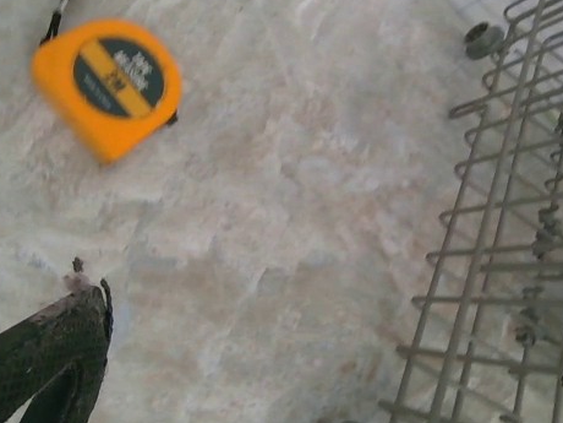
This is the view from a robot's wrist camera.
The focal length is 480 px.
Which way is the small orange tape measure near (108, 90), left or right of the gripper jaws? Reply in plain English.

I'd say left.

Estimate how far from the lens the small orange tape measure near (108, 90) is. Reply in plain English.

Roughly 220 mm.

